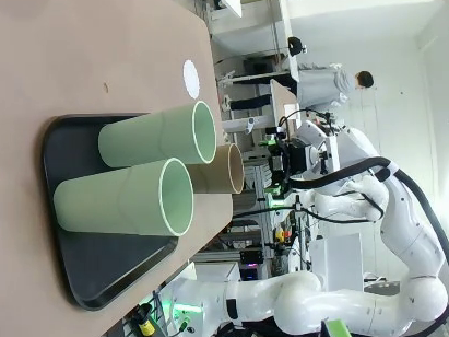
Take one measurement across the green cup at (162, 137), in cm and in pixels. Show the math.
Real size: about 17.1 cm
Edges: (98, 146), (214, 130)
Size in pixels = sqrt((214 - 98)^2 + (146 - 130)^2) = 117 px
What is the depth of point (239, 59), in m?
4.52
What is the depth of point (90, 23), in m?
0.57
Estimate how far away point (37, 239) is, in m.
0.44
